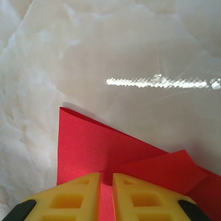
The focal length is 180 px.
1. What's the camera's distance to the paper at [93, 147]?
A) 0.033 m
B) 0.056 m
C) 0.096 m
D) 0.019 m
C)
2. Is point [132, 121] nearer to the camera than point [18, 46], or the other way round?
A) point [132, 121]
B) point [18, 46]
A)
3. How far apart, point to point, are the paper at [93, 147] and point [18, 46]?
A) 0.085 m
B) 0.163 m
A)
4. What's the distance to point [141, 85] from the camera position?
A) 0.134 m
B) 0.076 m
B)
5. If I'm looking through this camera, how far away is point [57, 129]?
A) 0.114 m
B) 0.070 m
A)
